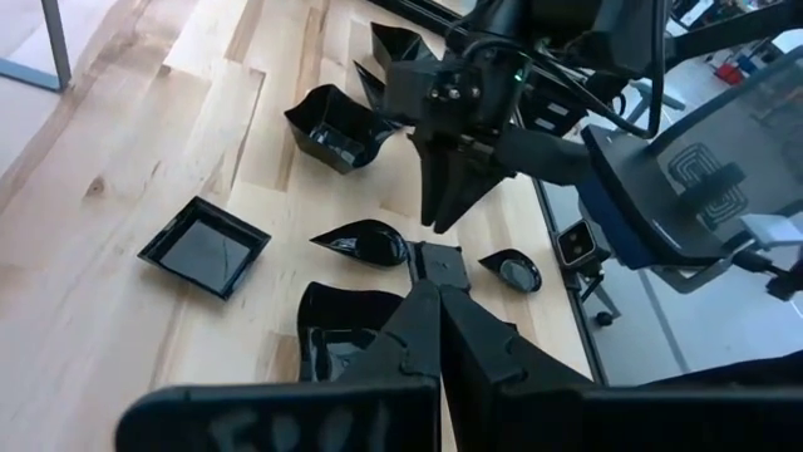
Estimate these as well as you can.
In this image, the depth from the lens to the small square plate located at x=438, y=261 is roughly thirty-eight centimetres.
